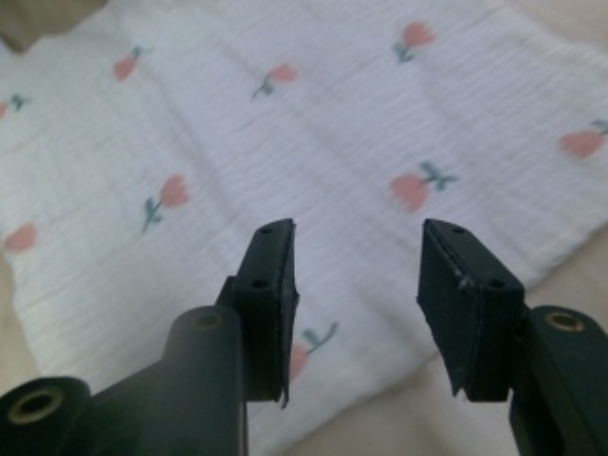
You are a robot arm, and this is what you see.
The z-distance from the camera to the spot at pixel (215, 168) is 0.197 metres.
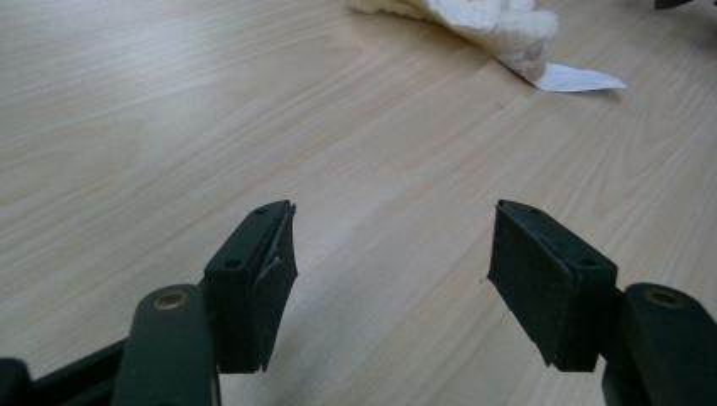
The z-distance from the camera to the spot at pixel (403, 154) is 0.191 metres.
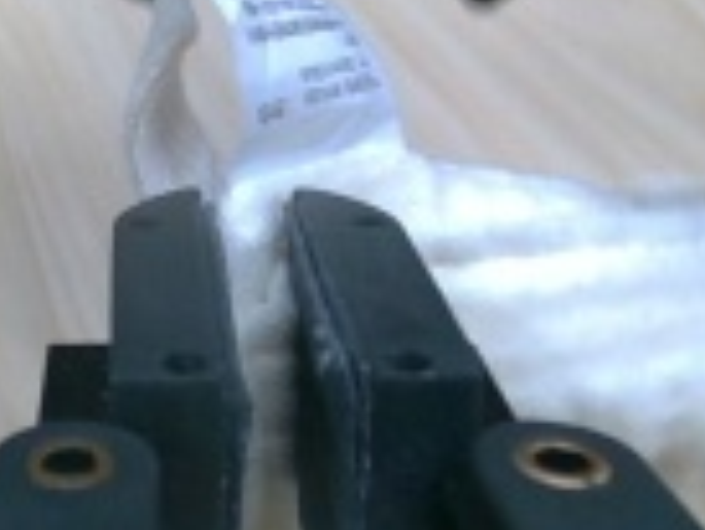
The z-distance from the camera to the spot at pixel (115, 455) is 0.069 metres.
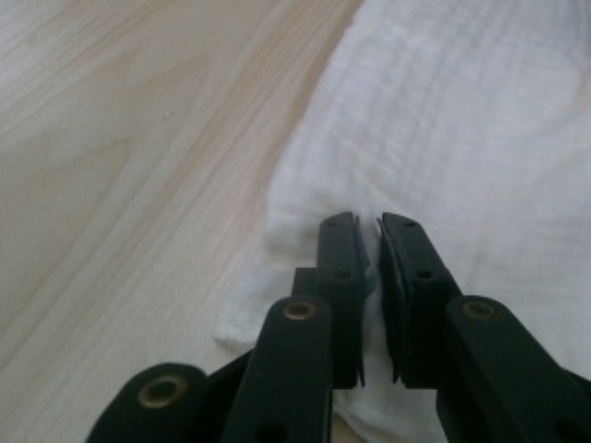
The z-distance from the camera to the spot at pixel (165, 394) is 0.058 metres.
